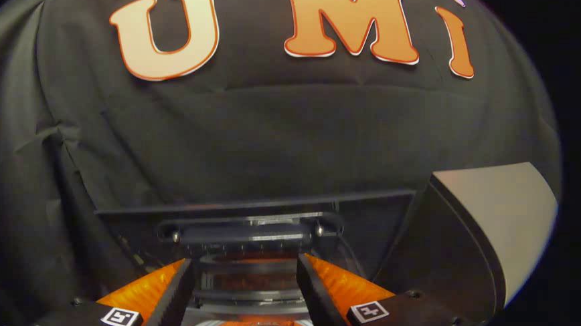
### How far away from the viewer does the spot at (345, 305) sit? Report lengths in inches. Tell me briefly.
In this image, the depth of the spot at (345, 305) is roughly 3.1 in.

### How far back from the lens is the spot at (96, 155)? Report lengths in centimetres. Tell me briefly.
Looking through the camera, the spot at (96, 155) is about 44.1 cm away.

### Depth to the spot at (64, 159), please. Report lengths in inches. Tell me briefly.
The z-distance from the camera to the spot at (64, 159) is 13.6 in.

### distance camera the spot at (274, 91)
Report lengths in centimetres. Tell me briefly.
The estimated depth of the spot at (274, 91) from the camera is 48.0 cm.

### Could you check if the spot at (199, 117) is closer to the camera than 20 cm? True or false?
False

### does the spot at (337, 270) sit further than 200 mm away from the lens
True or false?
False

